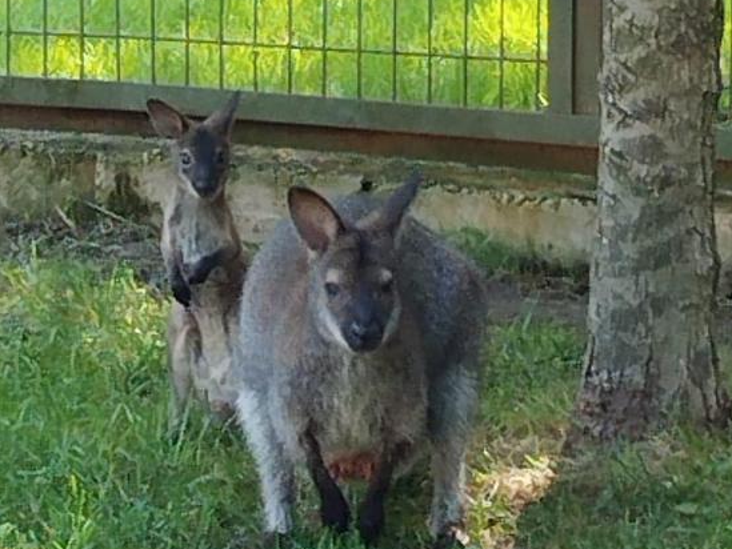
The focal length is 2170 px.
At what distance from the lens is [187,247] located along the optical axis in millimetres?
6531

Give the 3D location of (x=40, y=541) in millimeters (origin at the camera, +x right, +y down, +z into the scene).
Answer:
(-761, 626, 5084)

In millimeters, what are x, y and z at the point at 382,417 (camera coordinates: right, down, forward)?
(37, 335, 5083)

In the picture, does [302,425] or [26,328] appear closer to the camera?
[302,425]

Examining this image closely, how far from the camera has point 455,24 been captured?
26.3 feet

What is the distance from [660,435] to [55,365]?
193 centimetres

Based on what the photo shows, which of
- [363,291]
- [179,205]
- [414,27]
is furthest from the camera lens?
[414,27]

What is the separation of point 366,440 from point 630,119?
3.61 feet

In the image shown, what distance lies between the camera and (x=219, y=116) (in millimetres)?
6649

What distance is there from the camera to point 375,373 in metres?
5.06

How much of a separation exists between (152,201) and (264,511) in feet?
9.75

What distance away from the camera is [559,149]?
7721 mm

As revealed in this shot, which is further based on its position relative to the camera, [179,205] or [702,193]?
[179,205]

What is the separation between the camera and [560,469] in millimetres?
5645

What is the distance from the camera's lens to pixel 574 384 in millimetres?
6400

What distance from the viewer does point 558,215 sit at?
7517 millimetres

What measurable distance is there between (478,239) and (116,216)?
4.80 ft

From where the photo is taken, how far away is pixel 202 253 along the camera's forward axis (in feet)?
21.2

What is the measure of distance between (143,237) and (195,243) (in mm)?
1581

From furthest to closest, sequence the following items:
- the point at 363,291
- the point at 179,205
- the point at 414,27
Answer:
the point at 414,27
the point at 179,205
the point at 363,291

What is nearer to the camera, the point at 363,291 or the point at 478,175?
the point at 363,291

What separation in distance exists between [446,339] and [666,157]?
722mm

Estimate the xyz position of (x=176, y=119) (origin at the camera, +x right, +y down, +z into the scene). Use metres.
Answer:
(-0.58, -0.47, 6.64)
